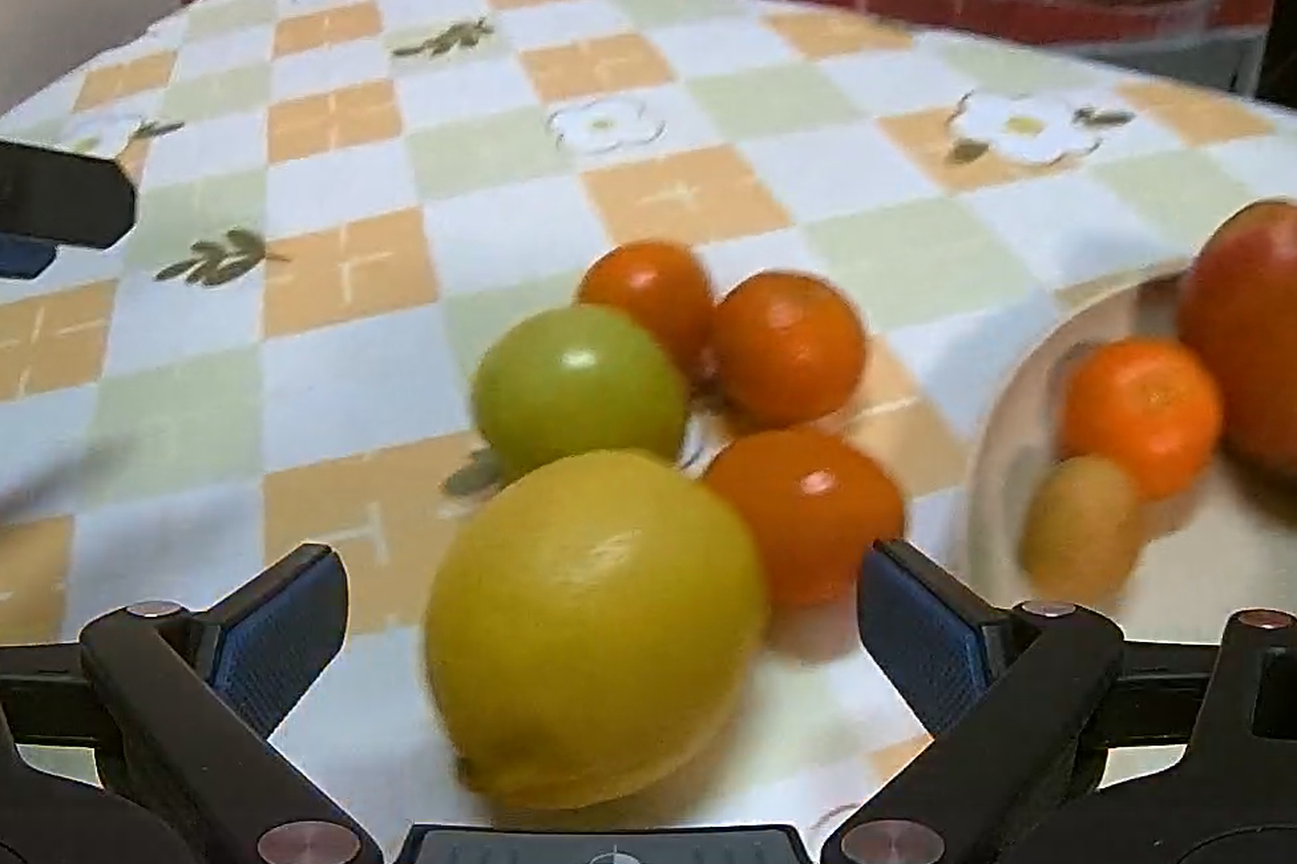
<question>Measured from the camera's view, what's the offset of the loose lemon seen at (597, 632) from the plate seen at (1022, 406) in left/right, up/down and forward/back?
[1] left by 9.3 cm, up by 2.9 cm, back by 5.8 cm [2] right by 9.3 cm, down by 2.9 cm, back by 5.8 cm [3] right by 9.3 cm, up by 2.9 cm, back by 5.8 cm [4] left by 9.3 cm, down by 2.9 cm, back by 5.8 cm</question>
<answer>[4] left by 9.3 cm, down by 2.9 cm, back by 5.8 cm</answer>
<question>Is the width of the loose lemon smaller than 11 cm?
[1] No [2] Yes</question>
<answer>[2] Yes</answer>
